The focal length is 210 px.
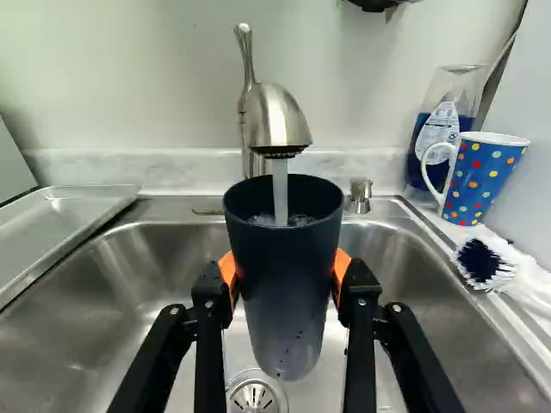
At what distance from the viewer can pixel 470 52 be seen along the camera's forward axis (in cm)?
36.8

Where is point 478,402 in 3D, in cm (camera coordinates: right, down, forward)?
(20.8, 20.2, 20.8)

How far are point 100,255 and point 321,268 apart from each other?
1.313ft

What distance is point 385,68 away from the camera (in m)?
0.383

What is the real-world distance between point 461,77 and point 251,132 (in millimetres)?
419

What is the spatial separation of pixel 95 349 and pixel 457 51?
31.72 inches

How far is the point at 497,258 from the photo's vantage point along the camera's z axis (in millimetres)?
218

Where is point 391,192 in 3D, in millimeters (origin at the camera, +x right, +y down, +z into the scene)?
(246, -50, 471)

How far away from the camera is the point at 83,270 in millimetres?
313

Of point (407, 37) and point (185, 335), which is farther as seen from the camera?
point (407, 37)

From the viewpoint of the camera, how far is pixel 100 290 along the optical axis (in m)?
0.336

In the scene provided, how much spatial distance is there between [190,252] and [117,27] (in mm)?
421

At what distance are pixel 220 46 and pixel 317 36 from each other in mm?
172

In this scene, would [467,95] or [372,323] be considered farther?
[467,95]

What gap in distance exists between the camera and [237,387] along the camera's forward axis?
33.9 cm

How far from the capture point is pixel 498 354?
0.194 meters

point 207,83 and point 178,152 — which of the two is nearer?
point 207,83

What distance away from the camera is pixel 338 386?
0.334 m

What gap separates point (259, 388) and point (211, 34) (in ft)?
2.007

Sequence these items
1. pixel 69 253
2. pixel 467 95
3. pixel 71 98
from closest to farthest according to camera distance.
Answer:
pixel 69 253 < pixel 467 95 < pixel 71 98

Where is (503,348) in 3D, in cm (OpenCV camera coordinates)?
(21.2, 12.9, 19.0)

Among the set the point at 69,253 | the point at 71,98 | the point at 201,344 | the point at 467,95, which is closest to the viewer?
the point at 201,344

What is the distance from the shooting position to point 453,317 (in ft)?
0.828
